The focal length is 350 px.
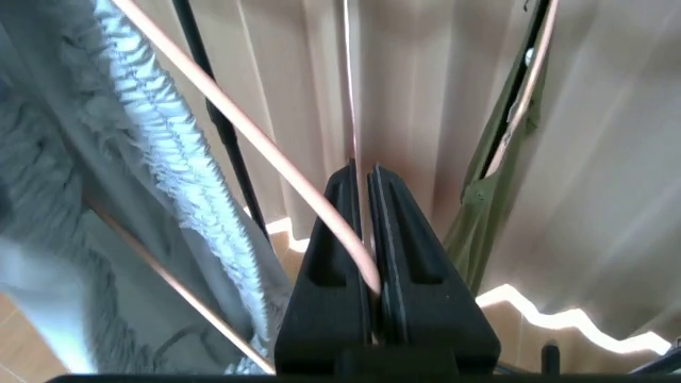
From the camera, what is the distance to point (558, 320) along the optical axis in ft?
3.322

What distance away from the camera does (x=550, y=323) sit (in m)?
1.012

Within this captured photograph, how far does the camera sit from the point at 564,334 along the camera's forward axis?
99.4 centimetres
